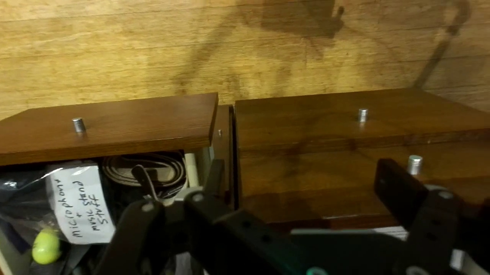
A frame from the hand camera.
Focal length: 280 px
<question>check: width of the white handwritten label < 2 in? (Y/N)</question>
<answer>N</answer>
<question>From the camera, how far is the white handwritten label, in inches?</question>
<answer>~15.1 in</answer>
